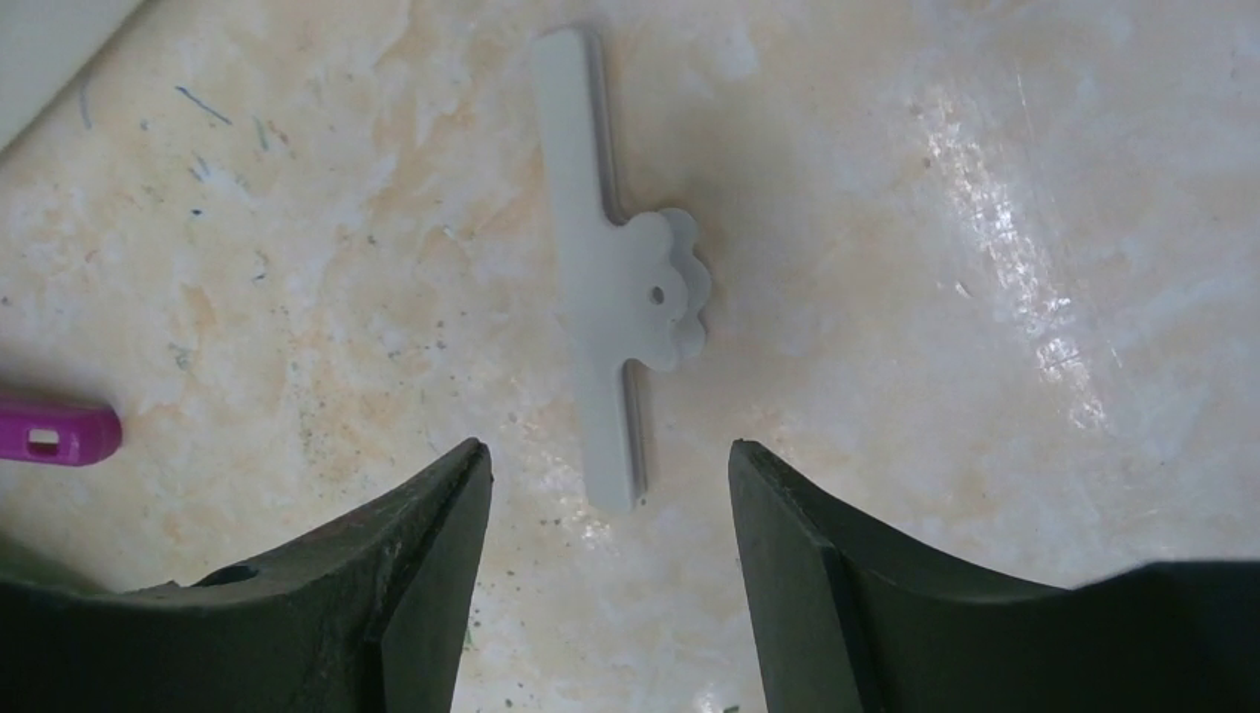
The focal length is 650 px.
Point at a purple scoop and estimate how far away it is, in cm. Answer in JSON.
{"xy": [54, 434], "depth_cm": 26.7}
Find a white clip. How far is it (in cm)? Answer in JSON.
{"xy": [636, 282], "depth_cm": 18.5}
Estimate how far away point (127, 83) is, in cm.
23.1
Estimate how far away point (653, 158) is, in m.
0.189
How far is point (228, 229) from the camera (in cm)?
23.7
